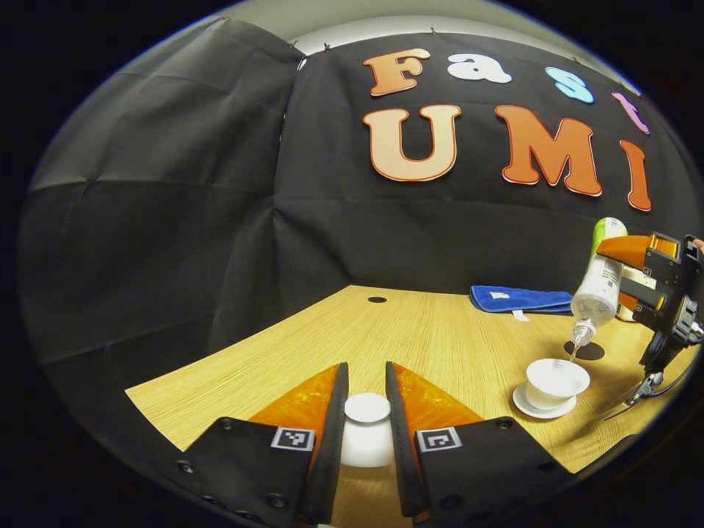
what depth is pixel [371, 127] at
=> 69.3 cm
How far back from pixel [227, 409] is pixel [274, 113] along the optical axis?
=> 47.7 cm
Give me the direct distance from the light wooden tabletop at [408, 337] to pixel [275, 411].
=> 38.4 cm
